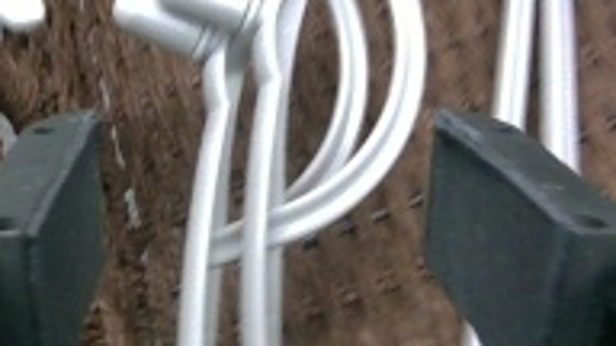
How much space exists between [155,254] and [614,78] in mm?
166

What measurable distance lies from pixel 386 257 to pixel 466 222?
0.137 metres

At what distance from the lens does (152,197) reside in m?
0.248

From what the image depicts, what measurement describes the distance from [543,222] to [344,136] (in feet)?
0.463

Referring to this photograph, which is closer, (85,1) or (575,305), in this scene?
(575,305)

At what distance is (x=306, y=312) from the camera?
0.229 meters

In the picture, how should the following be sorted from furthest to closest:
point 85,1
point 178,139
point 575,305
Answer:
point 85,1, point 178,139, point 575,305

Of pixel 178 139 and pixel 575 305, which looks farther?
pixel 178 139

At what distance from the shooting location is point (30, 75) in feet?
0.653

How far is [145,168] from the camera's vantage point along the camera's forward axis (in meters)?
0.253

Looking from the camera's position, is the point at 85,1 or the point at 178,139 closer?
the point at 178,139

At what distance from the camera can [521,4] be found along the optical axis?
252 millimetres

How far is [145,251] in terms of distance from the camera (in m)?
0.240

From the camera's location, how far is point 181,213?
0.244 m

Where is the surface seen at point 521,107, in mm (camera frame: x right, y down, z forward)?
(70, -23, 244)

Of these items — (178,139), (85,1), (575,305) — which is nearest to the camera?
(575,305)

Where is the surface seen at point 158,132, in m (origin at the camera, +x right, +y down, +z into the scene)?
(-0.057, -0.015, 0.258)

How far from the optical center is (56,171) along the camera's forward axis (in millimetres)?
84

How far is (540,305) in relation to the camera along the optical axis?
8.0 centimetres

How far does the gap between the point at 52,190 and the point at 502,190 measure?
54 mm

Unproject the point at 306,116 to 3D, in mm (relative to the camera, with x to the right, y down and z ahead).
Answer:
(-1, -21, 256)

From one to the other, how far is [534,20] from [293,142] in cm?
9.6

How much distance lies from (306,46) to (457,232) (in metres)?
0.177
